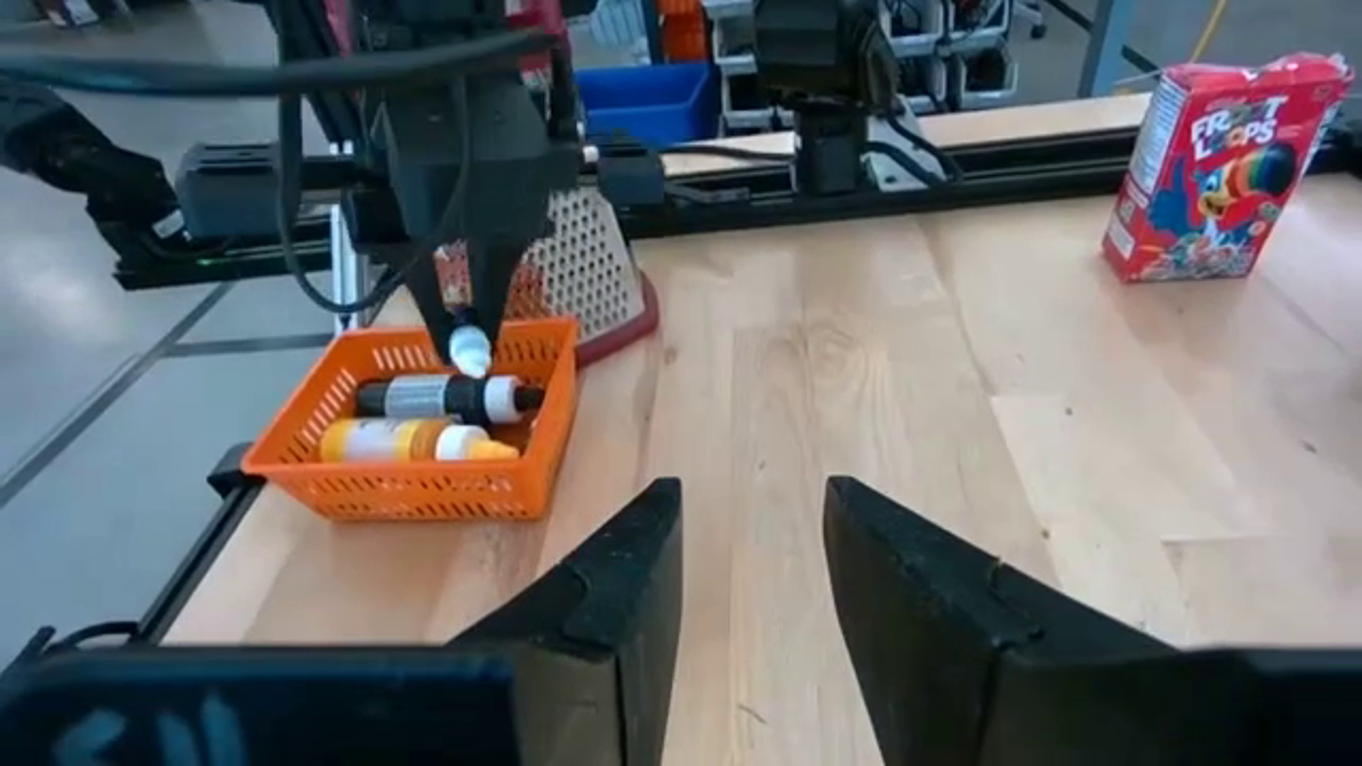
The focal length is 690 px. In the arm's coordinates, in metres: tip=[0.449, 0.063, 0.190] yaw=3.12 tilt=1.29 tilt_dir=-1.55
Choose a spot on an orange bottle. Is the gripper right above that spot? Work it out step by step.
Orange bottle: pixel (405, 441)
Spot straight below the gripper: below the picture
Error right in the picture ≈ -0.176 m
Error up in the picture ≈ 0.187 m
Picture right, in the arm's axes = (cos(yaw), sin(yaw)) = (cos(3.12), sin(3.12)) = (-1.000, 0.022)
Picture up, in the arm's axes = (-sin(yaw), cos(yaw)) = (-0.022, -1.000)
Move = error right × picture right + error up × picture up = -0.176 × (-1.000, 0.022) + 0.187 × (-0.022, -1.000) = (0.172, -0.191) m
Goal = tip + move = (0.449, 0.063) + (0.172, -0.191) = (0.621, -0.128) m
Length of the move = √(0.172² + (-0.191)²) = 0.257 m
Lined up (within 0.02 m)? 0.257 ≥ 0.02, so no
